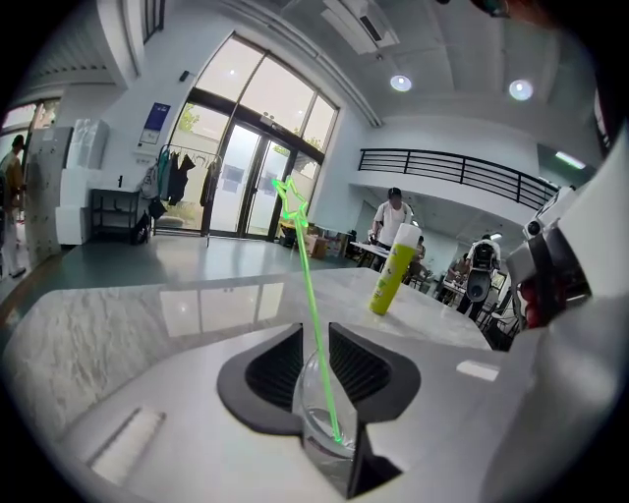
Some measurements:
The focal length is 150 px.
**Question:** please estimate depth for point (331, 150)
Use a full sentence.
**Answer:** Point (331, 150) appears at a camera distance of 11.7 feet.

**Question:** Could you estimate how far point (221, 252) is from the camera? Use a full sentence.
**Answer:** The range from the camera to point (221, 252) is 7.0 feet.

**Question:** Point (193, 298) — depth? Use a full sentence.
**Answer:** Looking through the camera, point (193, 298) is about 0.7 feet away.

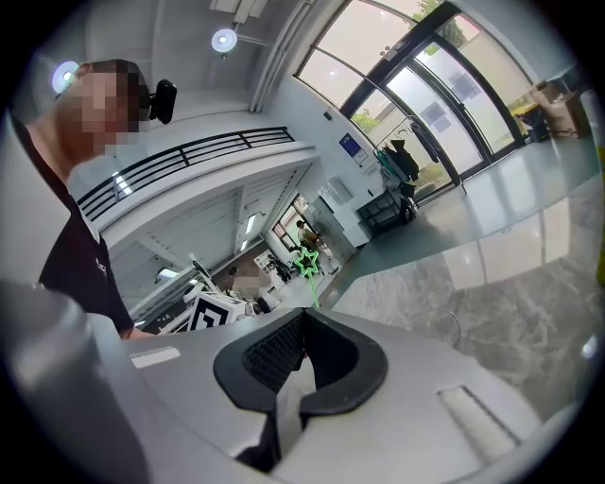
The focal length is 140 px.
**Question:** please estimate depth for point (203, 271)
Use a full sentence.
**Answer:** Point (203, 271) appears at a camera distance of 4.8 feet.

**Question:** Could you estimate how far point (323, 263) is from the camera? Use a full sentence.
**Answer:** The range from the camera to point (323, 263) is 13.2 feet.

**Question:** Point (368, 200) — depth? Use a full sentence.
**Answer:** Looking through the camera, point (368, 200) is about 9.3 feet away.

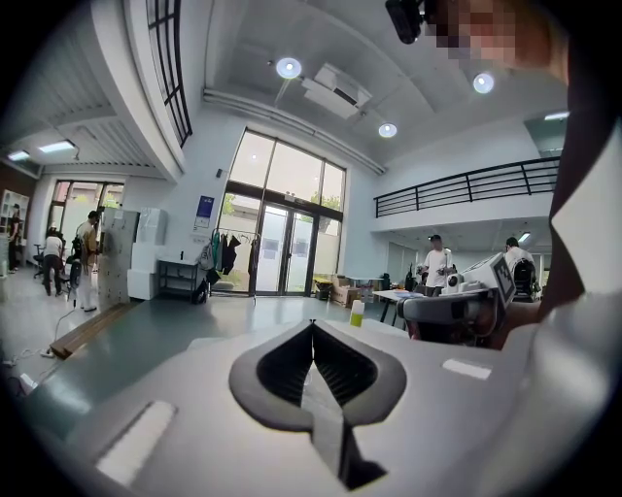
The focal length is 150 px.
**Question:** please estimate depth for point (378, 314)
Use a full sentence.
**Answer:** Point (378, 314) appears at a camera distance of 10.2 feet.

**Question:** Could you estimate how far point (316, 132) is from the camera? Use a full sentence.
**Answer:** The range from the camera to point (316, 132) is 11.6 feet.

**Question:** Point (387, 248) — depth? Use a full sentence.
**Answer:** Looking through the camera, point (387, 248) is about 17.4 feet away.

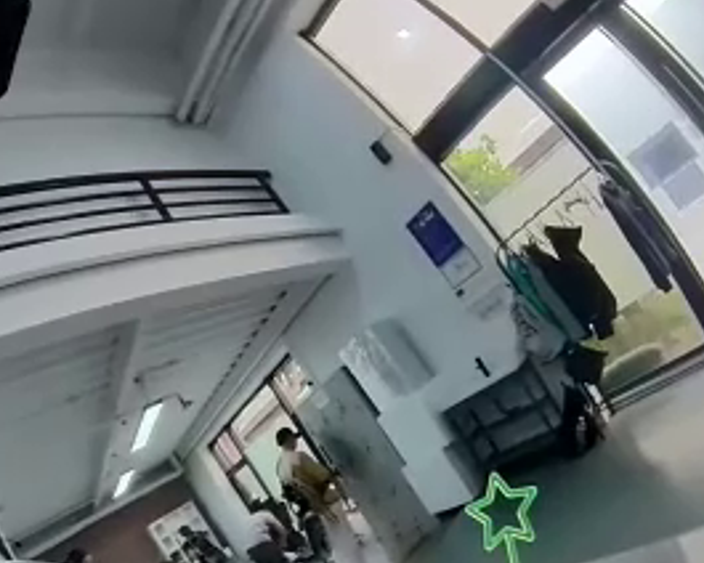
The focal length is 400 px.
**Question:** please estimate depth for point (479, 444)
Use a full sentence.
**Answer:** Point (479, 444) appears at a camera distance of 9.9 feet.

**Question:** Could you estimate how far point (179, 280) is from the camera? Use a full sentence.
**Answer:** The range from the camera to point (179, 280) is 8.0 feet.

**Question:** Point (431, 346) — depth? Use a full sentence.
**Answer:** Looking through the camera, point (431, 346) is about 11.1 feet away.

